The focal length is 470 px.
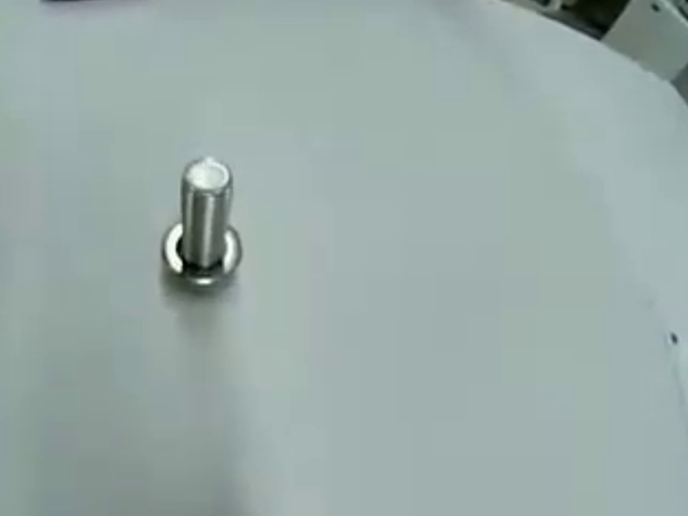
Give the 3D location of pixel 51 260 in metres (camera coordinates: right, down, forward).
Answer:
(-0.137, -0.005, 0.192)

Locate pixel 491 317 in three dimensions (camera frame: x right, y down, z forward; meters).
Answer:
(0.083, 0.029, 0.250)

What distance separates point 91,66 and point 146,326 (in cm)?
20.4

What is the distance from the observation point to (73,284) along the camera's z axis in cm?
18.9

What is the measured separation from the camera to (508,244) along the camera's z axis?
0.285 metres

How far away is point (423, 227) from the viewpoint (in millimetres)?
267

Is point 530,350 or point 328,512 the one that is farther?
point 530,350

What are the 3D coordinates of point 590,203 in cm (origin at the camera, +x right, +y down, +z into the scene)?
(20.6, -5.5, 35.0)

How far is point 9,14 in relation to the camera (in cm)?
29.6

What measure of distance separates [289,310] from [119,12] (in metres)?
0.295

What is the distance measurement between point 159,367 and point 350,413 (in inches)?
3.38

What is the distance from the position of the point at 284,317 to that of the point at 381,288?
0.054 m

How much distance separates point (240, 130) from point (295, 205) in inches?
2.45

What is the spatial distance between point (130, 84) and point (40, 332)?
0.177 meters

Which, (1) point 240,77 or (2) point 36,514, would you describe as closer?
(2) point 36,514

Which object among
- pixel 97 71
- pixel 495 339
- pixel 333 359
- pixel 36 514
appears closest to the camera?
pixel 36 514

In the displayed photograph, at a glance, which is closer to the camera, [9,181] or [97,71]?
[9,181]

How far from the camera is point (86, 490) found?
0.145 metres

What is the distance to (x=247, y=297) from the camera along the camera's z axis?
0.692ft

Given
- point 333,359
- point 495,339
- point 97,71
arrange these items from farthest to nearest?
point 97,71
point 495,339
point 333,359

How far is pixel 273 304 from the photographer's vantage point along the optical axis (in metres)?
0.213

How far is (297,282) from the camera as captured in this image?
22.3 centimetres

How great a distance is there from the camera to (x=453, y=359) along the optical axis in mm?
229
